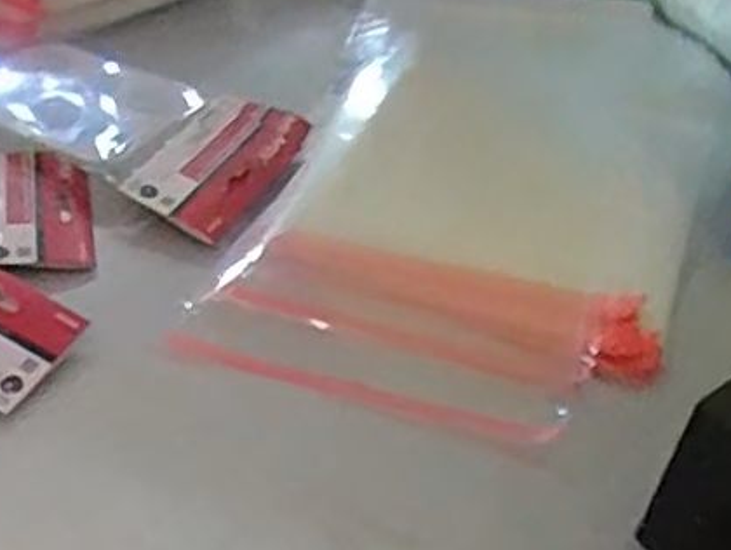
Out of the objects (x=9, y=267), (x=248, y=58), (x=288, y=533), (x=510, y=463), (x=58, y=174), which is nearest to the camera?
(x=288, y=533)

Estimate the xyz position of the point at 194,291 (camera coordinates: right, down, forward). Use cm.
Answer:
(-8.9, 0.9, 54.1)

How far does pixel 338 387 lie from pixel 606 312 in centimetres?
14.8

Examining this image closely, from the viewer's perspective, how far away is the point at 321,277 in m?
0.56

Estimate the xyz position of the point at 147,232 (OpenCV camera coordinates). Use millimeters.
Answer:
(-120, -23, 568)

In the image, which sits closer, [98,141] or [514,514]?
[514,514]

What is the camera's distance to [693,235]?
23.76 inches

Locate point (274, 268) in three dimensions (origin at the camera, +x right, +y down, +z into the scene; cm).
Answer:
(-5.0, -0.3, 56.8)

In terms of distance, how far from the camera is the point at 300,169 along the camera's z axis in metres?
0.63

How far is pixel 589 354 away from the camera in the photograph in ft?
1.70

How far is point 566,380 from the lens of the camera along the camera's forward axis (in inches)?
20.30

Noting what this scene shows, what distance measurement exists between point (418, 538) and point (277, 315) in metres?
0.15

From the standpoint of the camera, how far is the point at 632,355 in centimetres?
52.4

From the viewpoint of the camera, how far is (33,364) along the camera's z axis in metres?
0.49

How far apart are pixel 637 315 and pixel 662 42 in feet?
0.88

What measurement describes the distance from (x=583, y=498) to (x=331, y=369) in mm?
133

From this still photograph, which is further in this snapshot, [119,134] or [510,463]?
[119,134]

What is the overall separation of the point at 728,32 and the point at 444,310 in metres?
0.31

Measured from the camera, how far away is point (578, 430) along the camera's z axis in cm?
49.4

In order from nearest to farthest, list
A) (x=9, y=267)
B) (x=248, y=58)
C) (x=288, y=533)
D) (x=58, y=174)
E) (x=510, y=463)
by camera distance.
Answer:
(x=288, y=533), (x=510, y=463), (x=9, y=267), (x=58, y=174), (x=248, y=58)

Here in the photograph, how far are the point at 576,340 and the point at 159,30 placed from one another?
364mm

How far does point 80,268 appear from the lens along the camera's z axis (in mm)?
547

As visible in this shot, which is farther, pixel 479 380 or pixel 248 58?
pixel 248 58
